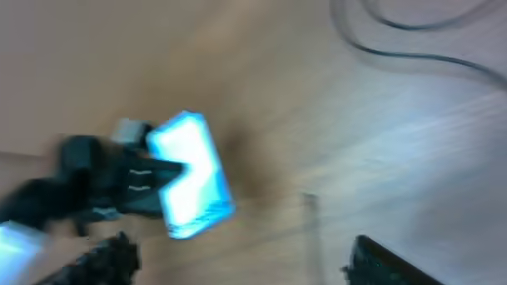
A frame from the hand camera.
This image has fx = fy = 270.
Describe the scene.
A blurry view looks across a brownish surface that turns greyer toward the right. A black gripper-like mechanism reaches in from the left beside a bright, pale blue-white rectangular object. A dark cable curves across the upper right, and dark shapes sit along the bottom edge.

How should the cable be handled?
Lift it gently without pulling it tight or kinking it.

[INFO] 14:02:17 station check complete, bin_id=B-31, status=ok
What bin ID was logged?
B-31

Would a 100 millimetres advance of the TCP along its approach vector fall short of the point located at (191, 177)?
yep

